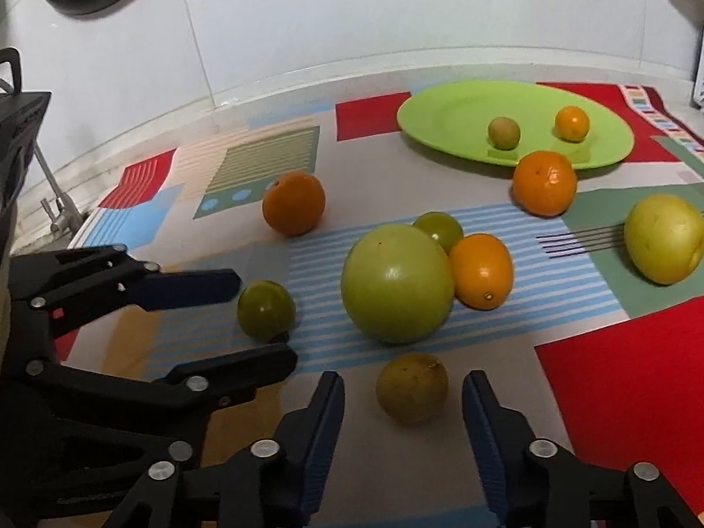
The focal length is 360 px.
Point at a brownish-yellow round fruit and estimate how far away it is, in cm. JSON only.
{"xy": [413, 386], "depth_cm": 11.8}
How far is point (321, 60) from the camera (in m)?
0.35
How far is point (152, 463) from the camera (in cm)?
6.8
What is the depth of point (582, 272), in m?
0.18
